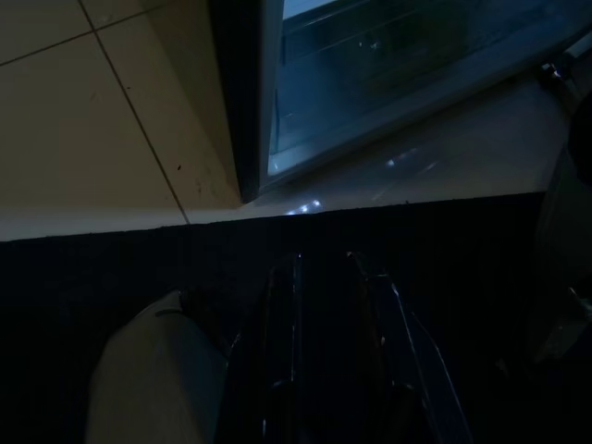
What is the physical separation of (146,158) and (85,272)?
171 millimetres

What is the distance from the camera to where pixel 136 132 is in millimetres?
534

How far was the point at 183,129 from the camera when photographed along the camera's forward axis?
540 mm

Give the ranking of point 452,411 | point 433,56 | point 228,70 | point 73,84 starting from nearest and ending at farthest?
point 452,411
point 228,70
point 433,56
point 73,84

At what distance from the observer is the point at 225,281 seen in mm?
492

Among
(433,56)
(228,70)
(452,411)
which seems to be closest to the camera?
(452,411)

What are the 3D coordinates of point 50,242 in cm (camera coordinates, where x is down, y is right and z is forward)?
(3.2, -32.3, 48.0)

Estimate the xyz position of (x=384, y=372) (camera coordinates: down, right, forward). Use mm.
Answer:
(28, 15, 68)

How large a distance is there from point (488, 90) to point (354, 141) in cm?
30.2

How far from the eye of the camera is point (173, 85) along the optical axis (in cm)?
55.7

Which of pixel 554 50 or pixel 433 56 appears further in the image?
pixel 554 50

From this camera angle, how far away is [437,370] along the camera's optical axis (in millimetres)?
70

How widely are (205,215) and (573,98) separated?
1.934ft

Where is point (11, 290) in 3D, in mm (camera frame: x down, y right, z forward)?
(91, -358, 460)

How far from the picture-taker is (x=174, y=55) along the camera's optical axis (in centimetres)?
56.9

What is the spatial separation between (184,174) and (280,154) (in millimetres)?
166

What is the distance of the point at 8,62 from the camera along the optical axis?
1.796 feet

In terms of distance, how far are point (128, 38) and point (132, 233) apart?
12.18 inches

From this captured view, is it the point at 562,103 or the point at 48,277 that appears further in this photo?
the point at 562,103

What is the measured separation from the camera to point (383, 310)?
7.9cm

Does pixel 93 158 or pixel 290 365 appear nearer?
pixel 290 365

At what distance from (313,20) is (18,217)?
18.22 inches

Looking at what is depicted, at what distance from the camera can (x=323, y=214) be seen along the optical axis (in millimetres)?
528
